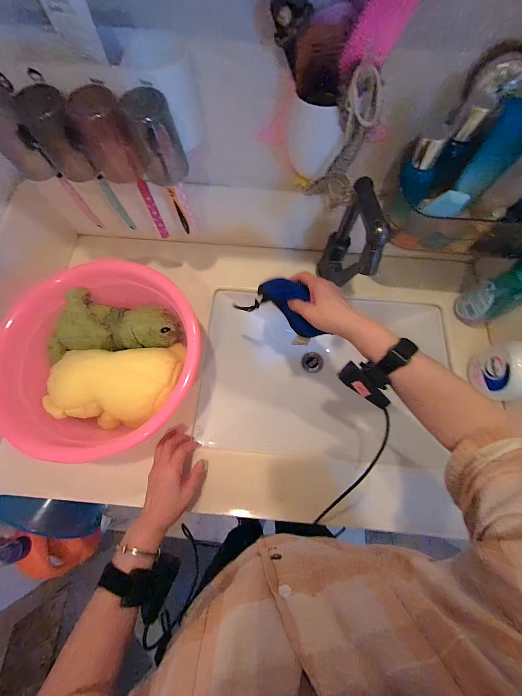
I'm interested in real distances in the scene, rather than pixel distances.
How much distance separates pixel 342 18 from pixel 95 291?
19.93 inches

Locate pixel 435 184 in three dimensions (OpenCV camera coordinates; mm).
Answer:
(266, -250, 377)

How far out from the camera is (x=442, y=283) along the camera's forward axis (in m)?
0.573

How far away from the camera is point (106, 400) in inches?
16.47

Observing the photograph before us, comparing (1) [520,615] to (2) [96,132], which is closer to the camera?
(1) [520,615]

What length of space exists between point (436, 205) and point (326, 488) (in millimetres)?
505

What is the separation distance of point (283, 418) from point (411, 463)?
0.274 metres

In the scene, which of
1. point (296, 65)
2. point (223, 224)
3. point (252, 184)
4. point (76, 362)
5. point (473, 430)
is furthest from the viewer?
point (223, 224)

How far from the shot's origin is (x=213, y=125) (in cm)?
41.1

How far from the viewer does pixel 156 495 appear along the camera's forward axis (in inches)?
15.27

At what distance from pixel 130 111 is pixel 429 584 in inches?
23.75

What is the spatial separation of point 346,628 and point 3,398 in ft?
1.790

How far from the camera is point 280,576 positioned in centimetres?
24.1

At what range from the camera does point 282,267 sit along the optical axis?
24.12 inches

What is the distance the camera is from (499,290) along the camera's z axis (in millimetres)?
476

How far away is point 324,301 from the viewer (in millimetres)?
364

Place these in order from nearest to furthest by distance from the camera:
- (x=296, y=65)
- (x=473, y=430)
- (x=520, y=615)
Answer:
(x=520, y=615), (x=473, y=430), (x=296, y=65)

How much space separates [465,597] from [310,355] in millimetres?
577

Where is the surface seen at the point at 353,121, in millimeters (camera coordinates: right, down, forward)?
(114, -280, 305)

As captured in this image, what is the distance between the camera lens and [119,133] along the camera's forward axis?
1.104 feet

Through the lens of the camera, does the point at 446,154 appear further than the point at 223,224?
No

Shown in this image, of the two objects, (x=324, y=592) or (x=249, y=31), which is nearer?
(x=324, y=592)

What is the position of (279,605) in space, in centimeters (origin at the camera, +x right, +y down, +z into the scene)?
(1.6, 22.2, 21.2)
